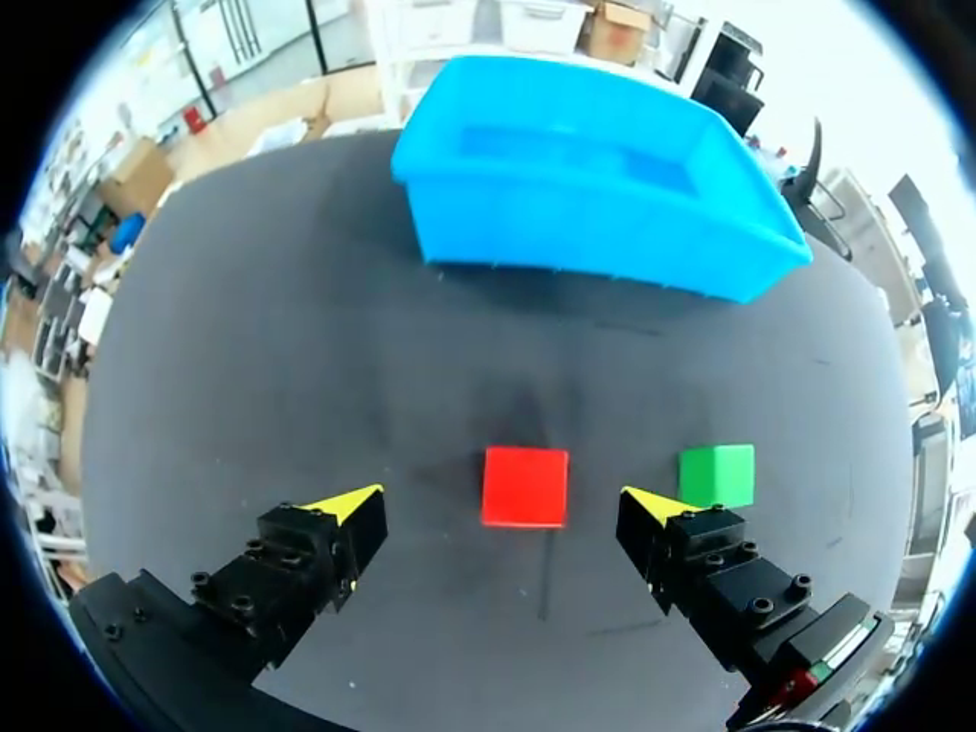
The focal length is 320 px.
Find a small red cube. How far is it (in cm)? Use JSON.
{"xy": [523, 494], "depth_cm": 10.9}
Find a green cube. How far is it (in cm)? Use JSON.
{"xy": [717, 473], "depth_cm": 11.6}
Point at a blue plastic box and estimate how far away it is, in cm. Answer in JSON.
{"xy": [499, 194], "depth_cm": 11.8}
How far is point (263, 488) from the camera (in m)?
0.124
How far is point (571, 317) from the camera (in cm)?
16.3
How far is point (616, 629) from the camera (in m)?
0.116
